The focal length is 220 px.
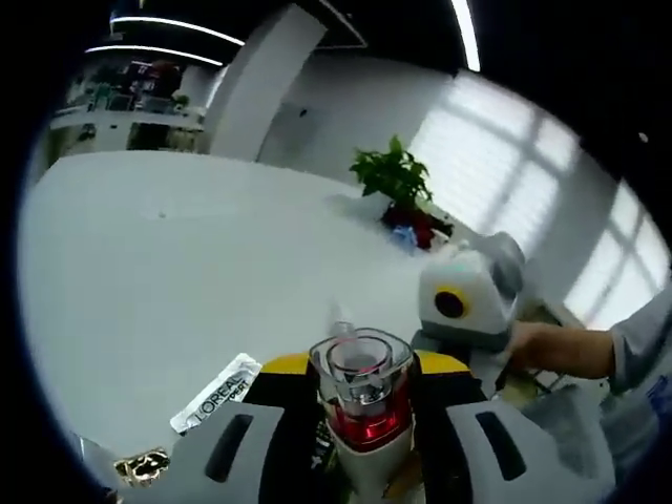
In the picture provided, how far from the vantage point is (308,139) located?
2.569m

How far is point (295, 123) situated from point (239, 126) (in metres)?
0.885

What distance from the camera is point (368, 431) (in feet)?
0.264

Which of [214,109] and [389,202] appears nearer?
[389,202]

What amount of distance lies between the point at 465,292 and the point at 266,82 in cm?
276.3

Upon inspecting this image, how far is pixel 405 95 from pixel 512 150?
1.369 meters

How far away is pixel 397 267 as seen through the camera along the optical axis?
0.622 m

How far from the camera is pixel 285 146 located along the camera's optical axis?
8.898ft

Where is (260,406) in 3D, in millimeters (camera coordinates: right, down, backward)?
(-33, 50, -57)

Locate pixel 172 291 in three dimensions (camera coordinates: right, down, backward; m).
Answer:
(-0.227, 0.040, -0.200)

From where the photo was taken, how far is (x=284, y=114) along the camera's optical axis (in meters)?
2.611

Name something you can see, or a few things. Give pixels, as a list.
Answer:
- white table [158,273]

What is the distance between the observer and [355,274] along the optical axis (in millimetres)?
468

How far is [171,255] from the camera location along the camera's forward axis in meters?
0.239

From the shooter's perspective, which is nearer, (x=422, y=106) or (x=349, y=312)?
(x=349, y=312)

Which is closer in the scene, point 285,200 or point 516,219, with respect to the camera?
point 285,200

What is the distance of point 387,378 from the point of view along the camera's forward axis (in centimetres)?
8.5

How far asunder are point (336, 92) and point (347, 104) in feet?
0.908
